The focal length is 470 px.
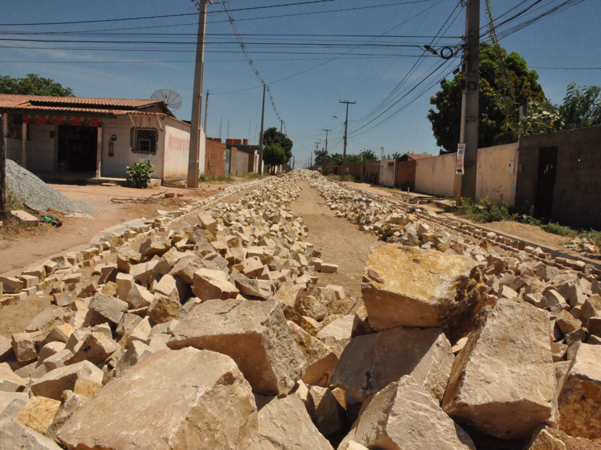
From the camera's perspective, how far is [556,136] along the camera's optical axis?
489 inches

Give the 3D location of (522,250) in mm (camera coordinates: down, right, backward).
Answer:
(475, 4069, -8587)

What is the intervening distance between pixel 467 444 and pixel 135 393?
1463 mm

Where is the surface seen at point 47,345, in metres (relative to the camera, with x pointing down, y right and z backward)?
(0.91, -1.90, -3.62)

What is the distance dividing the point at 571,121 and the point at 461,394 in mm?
18865

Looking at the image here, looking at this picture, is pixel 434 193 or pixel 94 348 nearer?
pixel 94 348

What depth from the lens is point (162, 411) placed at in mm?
1886

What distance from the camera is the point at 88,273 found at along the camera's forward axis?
610cm

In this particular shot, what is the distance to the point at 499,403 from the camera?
211 cm

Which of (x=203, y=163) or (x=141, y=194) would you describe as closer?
(x=141, y=194)

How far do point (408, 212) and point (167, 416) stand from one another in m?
14.1

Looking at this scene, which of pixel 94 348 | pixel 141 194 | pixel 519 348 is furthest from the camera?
pixel 141 194

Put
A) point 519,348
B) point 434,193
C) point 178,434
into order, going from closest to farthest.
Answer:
1. point 178,434
2. point 519,348
3. point 434,193

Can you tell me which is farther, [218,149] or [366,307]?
[218,149]

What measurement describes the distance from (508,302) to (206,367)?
168 cm

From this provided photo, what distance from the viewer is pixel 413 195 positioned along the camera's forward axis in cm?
2432

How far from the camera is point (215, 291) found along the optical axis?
424 cm

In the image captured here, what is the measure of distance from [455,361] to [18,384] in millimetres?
2805

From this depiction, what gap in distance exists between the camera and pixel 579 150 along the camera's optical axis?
11321mm

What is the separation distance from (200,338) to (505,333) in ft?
5.29

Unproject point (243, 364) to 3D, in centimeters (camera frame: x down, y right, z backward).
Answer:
(76, -31, -258)

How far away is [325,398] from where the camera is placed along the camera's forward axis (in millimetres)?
2651

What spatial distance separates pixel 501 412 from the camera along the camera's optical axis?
6.99ft
